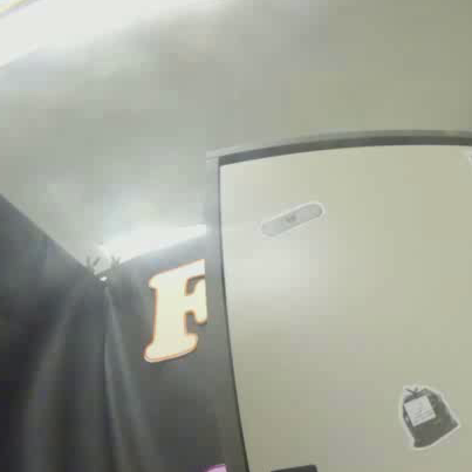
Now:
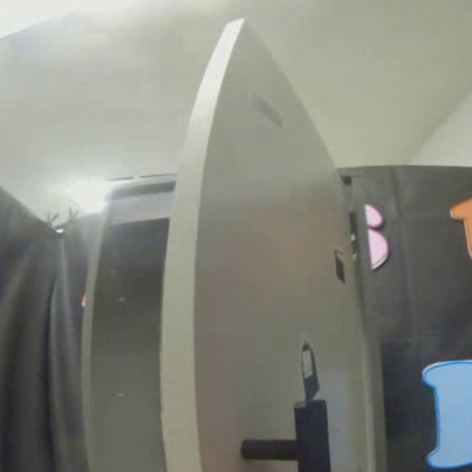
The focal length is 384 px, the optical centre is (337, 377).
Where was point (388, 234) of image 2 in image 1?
out of view
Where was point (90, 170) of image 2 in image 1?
[132, 224]
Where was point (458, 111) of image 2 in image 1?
out of view
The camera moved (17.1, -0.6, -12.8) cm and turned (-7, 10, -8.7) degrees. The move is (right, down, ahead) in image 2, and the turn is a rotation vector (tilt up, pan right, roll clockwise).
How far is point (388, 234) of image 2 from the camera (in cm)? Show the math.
In image 1: out of view, so can't triangulate
Depth ≈ 101.3 cm
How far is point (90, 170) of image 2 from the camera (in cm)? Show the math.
In image 1: (132, 224)
Lens distortion: too large to triangulate
Depth ≈ 165.2 cm
